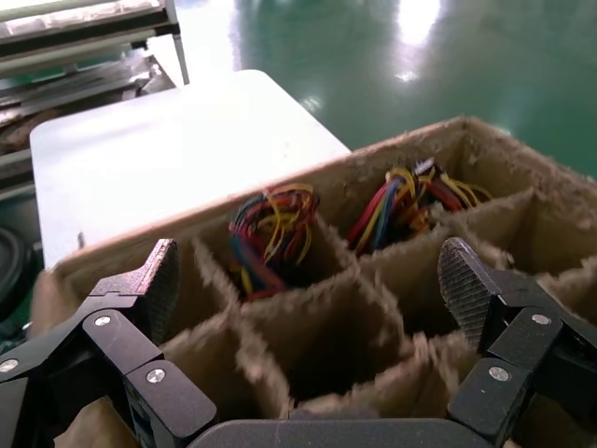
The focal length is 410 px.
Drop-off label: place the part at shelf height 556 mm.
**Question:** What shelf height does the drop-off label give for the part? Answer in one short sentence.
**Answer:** The label gives a shelf height of 556 mm.

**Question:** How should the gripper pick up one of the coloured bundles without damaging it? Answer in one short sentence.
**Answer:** Grip it gently around the middle of the bundle and lift slowly so no strands snag or get pulled loose.

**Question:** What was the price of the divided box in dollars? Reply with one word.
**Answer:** Unknown

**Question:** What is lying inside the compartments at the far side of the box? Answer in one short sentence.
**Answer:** Two bundles of multicoloured wires are in separate compartments of the box.

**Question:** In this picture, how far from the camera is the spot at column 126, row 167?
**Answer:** 80.0cm

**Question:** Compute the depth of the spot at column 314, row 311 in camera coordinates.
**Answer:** 28.9cm

